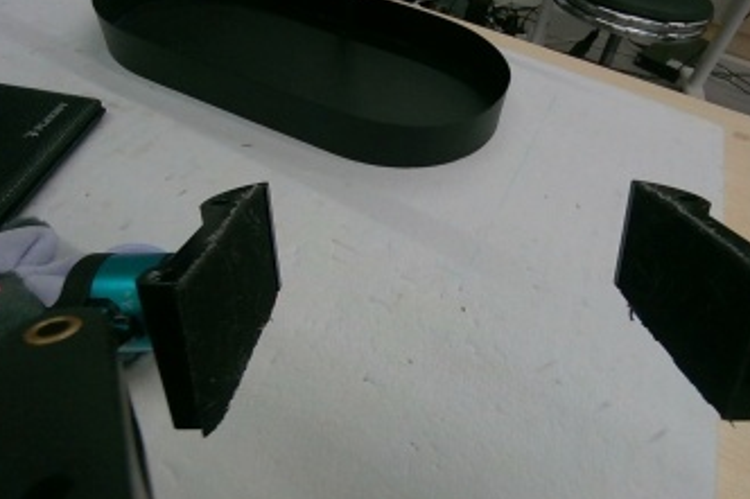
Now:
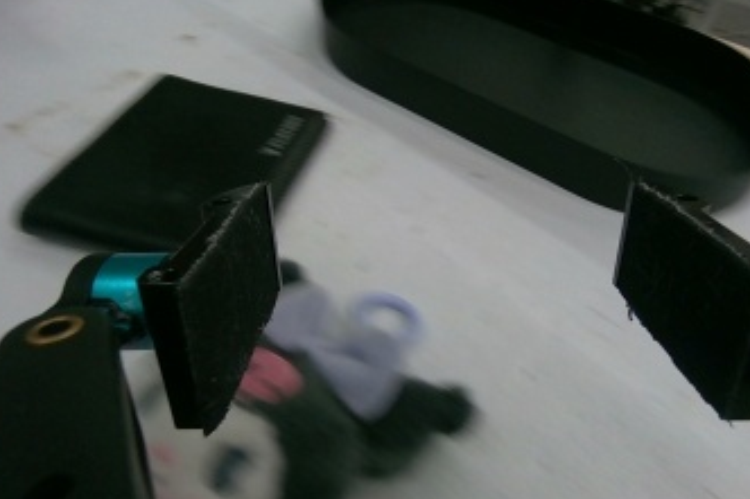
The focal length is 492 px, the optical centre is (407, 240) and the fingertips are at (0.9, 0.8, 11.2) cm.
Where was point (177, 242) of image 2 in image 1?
out of view
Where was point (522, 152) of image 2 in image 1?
[290, 123]
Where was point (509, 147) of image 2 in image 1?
[278, 121]
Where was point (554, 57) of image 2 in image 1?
[336, 47]
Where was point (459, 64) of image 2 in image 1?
[244, 56]
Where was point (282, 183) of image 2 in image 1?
[50, 162]
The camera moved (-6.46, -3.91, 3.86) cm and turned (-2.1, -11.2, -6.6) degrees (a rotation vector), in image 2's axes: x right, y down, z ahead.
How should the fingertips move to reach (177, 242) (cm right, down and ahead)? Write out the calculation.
Match in image 1: out of view, so can't triangulate
Depth by eye ≈ 19.5 cm
Right of the camera = (x - centre x) * depth / focal length = (177 - 407) * 19.5 / 492 = -9.1 cm
Down from the camera = (y - centre y) * depth / focal length = (242 - 240) * 19.5 / 492 = 0.1 cm
Offset = (right, down, depth) - fingertips = (-9.1, 0.1, 19.5) - (0.9, 0.8, 11.2) = (-10.0, -0.7, 8.3) cm
If I closed now, would that point be between the fingertips? no
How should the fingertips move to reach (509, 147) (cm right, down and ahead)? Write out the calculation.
Match in image 1: (278, 121)
Lens distortion: small
Corrected for the turn = (278, 121) rotated by (2.1, 11.2, 6.6) degrees = (391, 97)
Shift in x = 391 - 509 = -118 px
Pixels from centre = 391 - 407 = -16 px
Depth = (focal length * move right - pixels from centre * move ahead) / shift = (492 * (-6.46) - (-16) * 3.86) / (-118) = (-3178.32 - (-61.76)) / (-118) = -3116.56 / (-118) = 26.4 cm
Right of the camera = (x - centre x) * depth / focal length = (509 - 407) * 26.4 / 492 = 5.5 cm
Down from the camera = (y - centre y) * depth / focal length = (147 - 240) * 26.4 / 492 = -5.0 cm
Offset = (right, down, depth) - fingertips = (5.5, -5.0, 26.4) - (0.9, 0.8, 11.2) = (4.6, -5.8, 15.2) cm
If I closed now, would that point be between the fingertips? no
